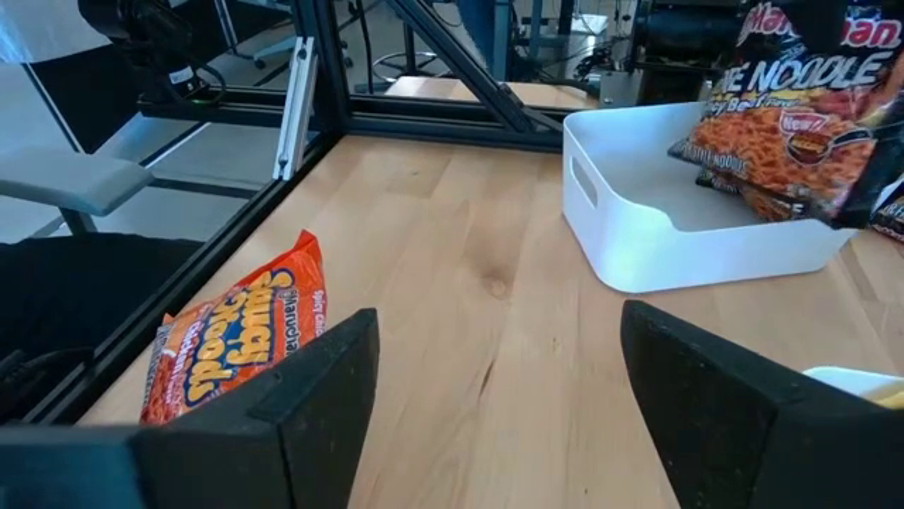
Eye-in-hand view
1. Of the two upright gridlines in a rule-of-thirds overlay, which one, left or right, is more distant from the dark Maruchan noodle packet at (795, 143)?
Left
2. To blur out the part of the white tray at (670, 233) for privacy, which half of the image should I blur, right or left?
Right
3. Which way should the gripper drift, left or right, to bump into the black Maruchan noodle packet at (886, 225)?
Right
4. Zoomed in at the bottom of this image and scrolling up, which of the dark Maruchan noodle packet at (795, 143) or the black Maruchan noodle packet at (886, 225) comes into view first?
The black Maruchan noodle packet
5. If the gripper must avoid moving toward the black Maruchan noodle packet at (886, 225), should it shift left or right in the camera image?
Left
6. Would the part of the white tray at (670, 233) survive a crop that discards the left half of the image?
Yes
